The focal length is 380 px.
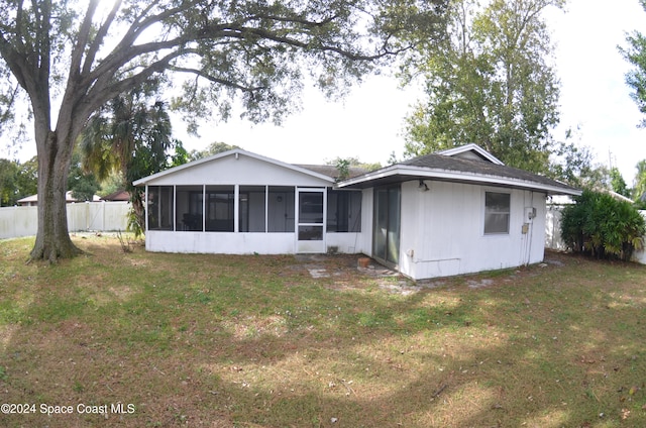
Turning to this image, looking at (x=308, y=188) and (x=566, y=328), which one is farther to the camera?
(x=308, y=188)

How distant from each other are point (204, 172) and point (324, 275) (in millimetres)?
5455

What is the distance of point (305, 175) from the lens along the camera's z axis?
40.2 ft

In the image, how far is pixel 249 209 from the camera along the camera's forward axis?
14680 millimetres

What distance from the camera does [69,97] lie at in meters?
9.96

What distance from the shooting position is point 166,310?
6.16 metres

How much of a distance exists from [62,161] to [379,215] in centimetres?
848

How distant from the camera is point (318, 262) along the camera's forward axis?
35.2 ft

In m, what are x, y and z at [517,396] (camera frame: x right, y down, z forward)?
(1.94, 1.82, 3.83)

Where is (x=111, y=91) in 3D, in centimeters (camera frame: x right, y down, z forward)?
(-590, -342, 1070)

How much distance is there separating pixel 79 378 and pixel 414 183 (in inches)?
268

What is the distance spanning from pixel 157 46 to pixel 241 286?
7758 millimetres

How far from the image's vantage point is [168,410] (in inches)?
140

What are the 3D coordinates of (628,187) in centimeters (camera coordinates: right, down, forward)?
(2480, -217, 3114)

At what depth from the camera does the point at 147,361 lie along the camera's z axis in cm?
453

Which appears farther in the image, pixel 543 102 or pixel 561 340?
pixel 543 102

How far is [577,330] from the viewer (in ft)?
18.2

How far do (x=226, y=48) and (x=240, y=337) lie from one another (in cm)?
1043

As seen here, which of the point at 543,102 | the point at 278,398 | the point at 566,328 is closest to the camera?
the point at 278,398

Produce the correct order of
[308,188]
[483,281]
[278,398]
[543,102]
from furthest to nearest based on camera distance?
[543,102] > [308,188] > [483,281] > [278,398]

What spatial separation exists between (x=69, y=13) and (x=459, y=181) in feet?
33.8

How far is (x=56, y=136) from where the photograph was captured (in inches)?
387

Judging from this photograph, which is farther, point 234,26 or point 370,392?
point 234,26
